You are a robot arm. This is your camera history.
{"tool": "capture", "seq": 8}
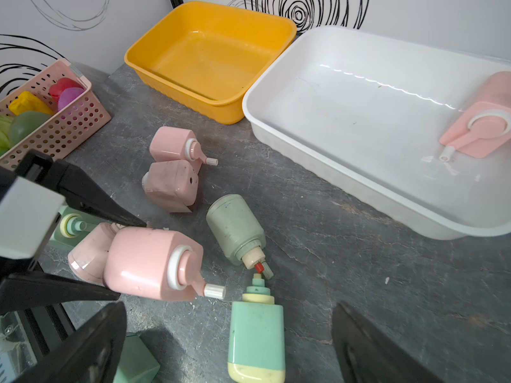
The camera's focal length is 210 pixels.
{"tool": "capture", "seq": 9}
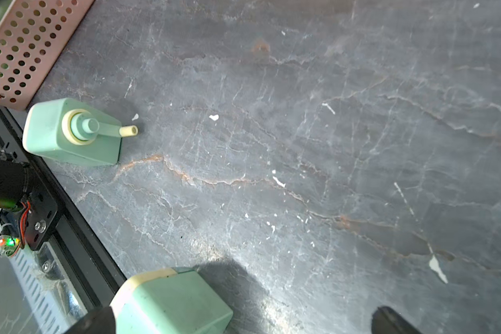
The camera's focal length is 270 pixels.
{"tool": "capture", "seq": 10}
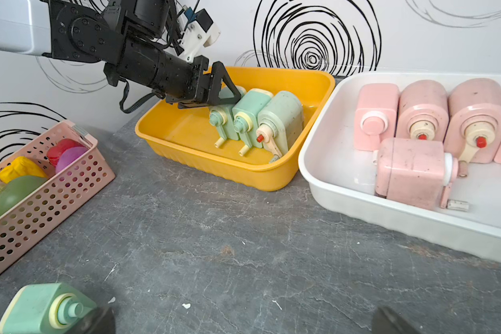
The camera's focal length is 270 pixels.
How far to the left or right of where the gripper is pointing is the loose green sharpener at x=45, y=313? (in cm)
left by 22.2cm
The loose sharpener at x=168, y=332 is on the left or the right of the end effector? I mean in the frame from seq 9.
left
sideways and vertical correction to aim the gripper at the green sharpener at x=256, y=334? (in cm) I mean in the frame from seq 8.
right by 2.6cm / down by 11.8cm
